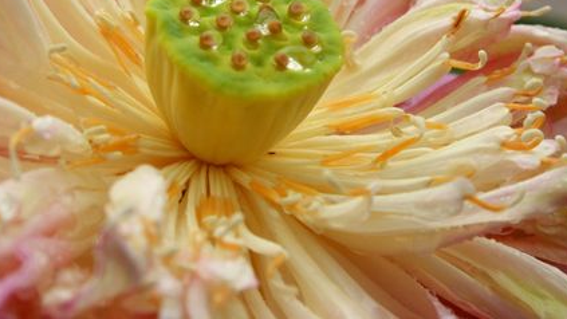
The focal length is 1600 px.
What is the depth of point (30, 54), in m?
0.23
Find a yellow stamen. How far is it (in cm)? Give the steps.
Position in the image: (359, 123)
Opposite edges: (330, 129), (394, 115)
Size in pixels = sqrt((394 - 330)^2 + (129 - 115)^2) = 66 px
Physical size ≈ 1.0 cm
Distance = focal length * physical size / size in pixels = 1600 * 1.0 / 66 = 24.2 cm
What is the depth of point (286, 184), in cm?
23.4
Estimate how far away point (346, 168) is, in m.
0.24
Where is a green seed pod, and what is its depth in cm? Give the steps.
Position in the image: (236, 62)
Opposite edges: (146, 52), (338, 70)
Size in pixels = sqrt((338 - 146)^2 + (70 - 52)^2) = 193 px
Physical size ≈ 2.8 cm
Distance = focal length * physical size / size in pixels = 1600 * 2.8 / 193 = 23.2 cm
